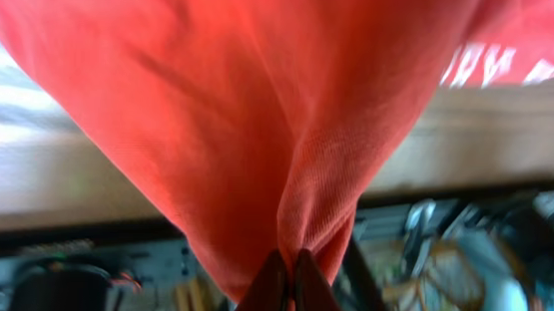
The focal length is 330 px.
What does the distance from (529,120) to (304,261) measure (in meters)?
0.361

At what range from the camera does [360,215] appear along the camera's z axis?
332 mm

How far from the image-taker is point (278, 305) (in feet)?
0.209

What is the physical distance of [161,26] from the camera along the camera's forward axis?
15.2 centimetres

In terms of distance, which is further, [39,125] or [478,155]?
[478,155]

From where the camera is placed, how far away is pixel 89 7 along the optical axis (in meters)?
0.145

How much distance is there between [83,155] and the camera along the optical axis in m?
0.220

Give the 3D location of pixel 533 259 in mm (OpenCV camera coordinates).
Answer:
(291, 118, 351)

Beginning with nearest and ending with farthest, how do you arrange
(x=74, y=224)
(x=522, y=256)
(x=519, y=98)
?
1. (x=74, y=224)
2. (x=519, y=98)
3. (x=522, y=256)

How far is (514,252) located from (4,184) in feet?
1.626

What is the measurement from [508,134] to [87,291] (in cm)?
40.8

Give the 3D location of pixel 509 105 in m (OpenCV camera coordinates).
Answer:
(0.226, -0.049, 0.300)

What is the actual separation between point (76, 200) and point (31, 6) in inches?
5.84

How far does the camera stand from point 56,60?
0.485ft

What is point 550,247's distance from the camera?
34.5 centimetres

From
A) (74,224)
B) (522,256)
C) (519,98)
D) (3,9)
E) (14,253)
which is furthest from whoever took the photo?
(522,256)

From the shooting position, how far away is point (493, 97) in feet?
0.938

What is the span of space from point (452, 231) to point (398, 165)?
0.482 ft

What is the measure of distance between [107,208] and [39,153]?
67mm

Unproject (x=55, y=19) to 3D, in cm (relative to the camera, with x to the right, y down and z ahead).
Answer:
(-9.7, -6.0, 14.4)

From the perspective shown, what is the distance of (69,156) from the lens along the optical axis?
218 mm

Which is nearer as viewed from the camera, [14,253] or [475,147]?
[14,253]
